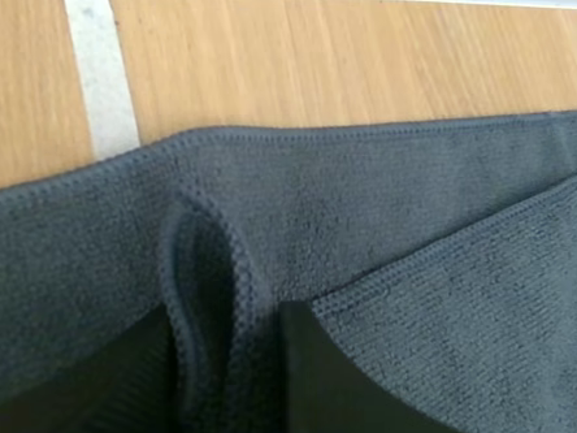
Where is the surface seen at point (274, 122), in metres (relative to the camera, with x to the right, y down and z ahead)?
(-0.004, -0.028, 0.150)

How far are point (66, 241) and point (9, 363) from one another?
28 millimetres

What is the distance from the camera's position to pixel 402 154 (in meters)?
0.17

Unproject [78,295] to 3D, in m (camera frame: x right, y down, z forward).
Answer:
(-0.048, 0.018, 0.116)

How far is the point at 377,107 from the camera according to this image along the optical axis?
16.9 cm

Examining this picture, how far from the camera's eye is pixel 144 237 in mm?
124

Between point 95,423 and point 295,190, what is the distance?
87mm

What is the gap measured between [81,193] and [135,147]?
0.02 m

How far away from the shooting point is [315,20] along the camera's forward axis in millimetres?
162

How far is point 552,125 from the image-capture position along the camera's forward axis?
0.20m

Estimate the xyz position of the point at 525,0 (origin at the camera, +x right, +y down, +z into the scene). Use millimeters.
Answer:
(101, -92, 210)

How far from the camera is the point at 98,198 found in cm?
12.2

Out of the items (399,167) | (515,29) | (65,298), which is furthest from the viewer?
(515,29)

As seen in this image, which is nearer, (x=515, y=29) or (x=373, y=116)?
(x=373, y=116)

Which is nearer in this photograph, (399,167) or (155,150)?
(155,150)

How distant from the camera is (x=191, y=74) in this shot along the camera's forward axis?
0.14 meters

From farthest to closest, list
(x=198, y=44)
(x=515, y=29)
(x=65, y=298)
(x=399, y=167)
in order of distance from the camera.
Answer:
(x=515, y=29) > (x=399, y=167) > (x=198, y=44) > (x=65, y=298)

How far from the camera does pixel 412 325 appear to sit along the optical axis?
158 mm

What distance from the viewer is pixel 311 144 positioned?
5.94 inches

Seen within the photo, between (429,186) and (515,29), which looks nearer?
(429,186)

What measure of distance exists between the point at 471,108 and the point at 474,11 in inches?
1.68

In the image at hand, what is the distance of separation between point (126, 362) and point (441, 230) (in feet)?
0.38

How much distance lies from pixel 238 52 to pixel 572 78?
6.24 inches
